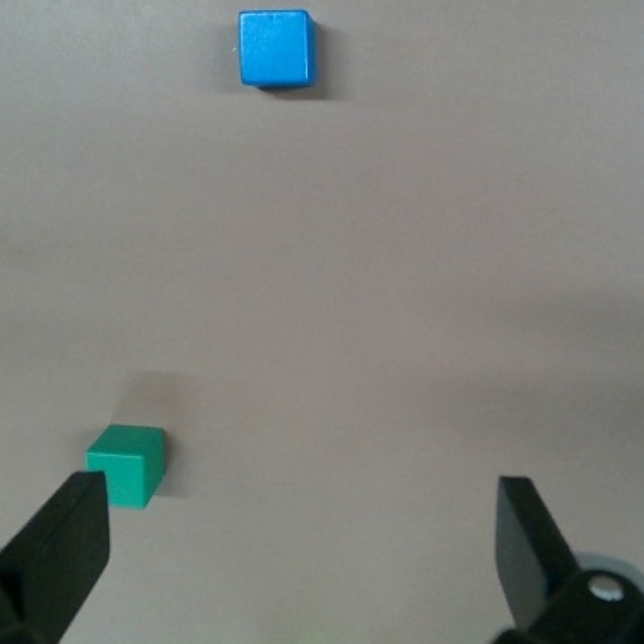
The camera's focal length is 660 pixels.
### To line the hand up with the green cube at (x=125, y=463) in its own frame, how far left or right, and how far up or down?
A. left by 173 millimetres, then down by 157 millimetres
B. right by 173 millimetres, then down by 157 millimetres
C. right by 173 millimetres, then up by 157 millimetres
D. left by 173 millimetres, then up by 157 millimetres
A

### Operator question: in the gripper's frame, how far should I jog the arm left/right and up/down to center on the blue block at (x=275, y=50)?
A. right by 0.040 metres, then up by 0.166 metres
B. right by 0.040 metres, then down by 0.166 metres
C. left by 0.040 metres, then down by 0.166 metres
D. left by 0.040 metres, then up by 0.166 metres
D

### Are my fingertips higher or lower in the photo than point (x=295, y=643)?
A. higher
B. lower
A

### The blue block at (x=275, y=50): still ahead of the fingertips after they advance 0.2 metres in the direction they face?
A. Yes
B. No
A

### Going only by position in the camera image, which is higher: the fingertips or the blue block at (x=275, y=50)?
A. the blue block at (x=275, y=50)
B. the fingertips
A

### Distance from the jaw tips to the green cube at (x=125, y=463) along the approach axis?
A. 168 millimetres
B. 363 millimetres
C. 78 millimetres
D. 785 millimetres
B

